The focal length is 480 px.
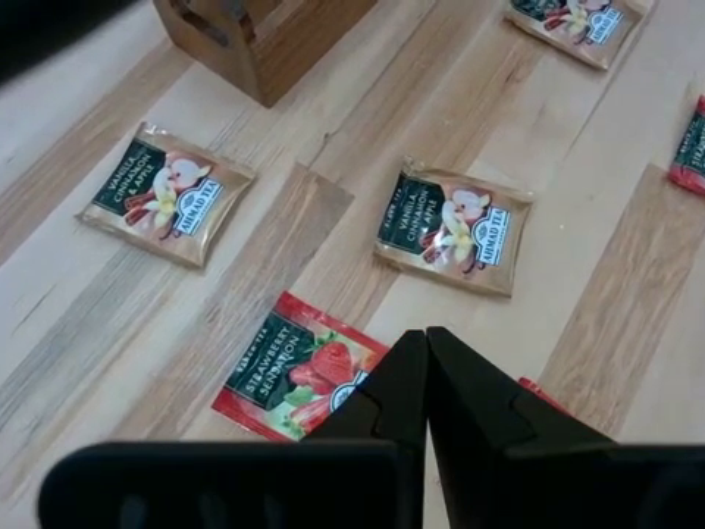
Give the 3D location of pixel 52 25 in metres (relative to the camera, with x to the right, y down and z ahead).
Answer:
(-0.184, -0.146, 0.304)

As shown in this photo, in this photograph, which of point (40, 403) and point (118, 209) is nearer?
point (40, 403)

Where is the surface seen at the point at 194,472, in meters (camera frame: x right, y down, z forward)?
(-0.012, 0.015, 0.035)

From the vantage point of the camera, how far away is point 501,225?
253 mm

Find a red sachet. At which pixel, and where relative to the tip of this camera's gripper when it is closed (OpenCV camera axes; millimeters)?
[297, 385], offset (-44, 38, 123)

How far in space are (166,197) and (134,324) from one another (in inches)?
2.69

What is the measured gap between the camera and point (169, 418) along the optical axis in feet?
0.76

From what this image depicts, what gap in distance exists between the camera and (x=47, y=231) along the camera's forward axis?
0.26 meters

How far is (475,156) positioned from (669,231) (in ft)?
0.39

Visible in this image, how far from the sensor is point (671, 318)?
0.24 metres

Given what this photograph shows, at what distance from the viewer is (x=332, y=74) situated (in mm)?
291

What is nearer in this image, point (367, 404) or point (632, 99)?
point (367, 404)

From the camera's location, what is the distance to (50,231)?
0.860 feet

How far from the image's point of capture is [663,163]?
0.882 feet

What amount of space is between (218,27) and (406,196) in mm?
128

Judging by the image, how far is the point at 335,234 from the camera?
259mm

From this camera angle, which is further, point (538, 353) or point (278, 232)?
point (278, 232)

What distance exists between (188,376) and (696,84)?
0.35 m
